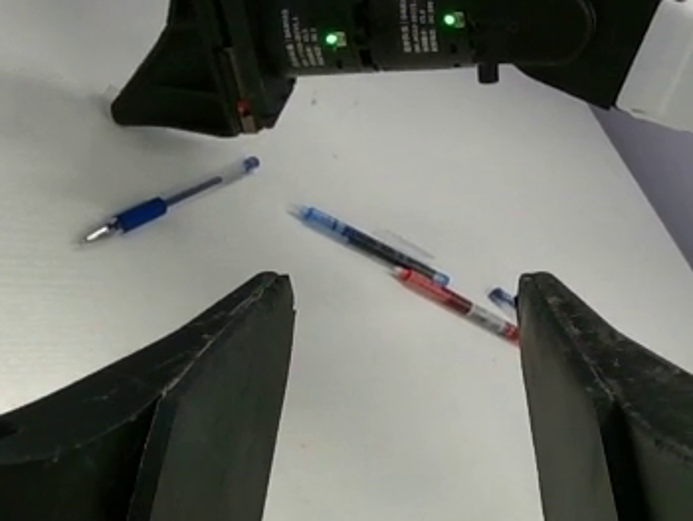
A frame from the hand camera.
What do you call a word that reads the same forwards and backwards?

It is called a palindrome.

What is the distance between the spot at column 202, row 438 and the loose pens at column 369, row 240, measured point to point? No need to be exact.

0.41 metres

The loose pens at column 369, row 240 closer than the spot at column 202, row 438?

no

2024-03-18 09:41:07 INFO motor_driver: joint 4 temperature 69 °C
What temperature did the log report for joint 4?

69 °C

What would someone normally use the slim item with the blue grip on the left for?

It is a pen, normally used for writing.

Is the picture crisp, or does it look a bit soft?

It looks a bit soft, with fine details such as the small printed text blurred.

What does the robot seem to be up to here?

It seems to be getting ready to pick up or sort items lying on the white surface.

